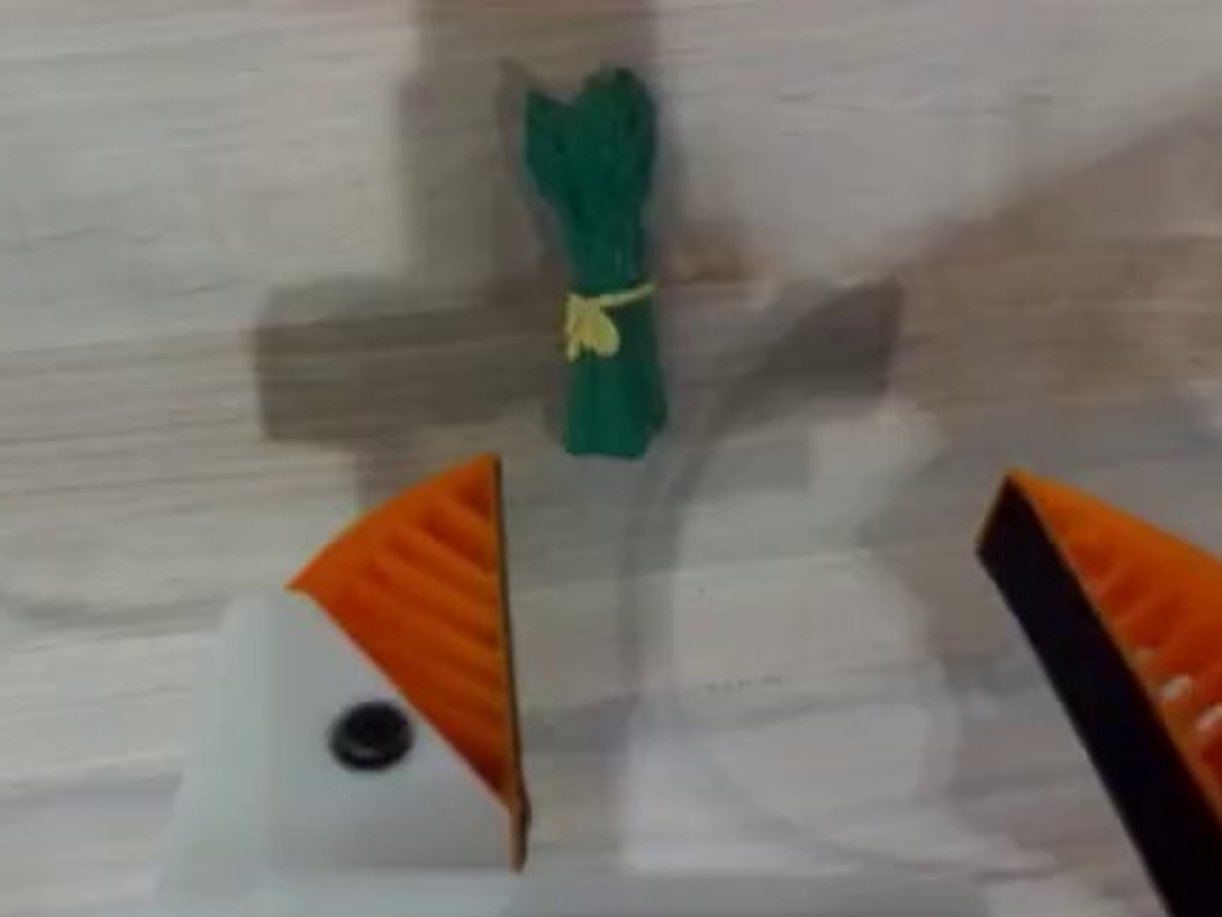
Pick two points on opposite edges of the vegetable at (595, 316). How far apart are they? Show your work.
Real span ≈ 9.8 cm
Opposite edges: (589, 78), (600, 454)
Span in pixels = √((600 - 589)² + (454 - 78)²) = 376 px
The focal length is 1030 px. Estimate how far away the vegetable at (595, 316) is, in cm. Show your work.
Depth = focal length · real span / span in pixels = 1030 · 9.8 / 376 = 26.8 cm
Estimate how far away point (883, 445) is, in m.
0.316
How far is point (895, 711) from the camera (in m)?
0.347
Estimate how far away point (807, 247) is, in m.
0.294
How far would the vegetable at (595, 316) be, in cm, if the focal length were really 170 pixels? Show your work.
Depth = focal length · real span / span in pixels = 170 · 9.8 / 376 = 4.4 cm
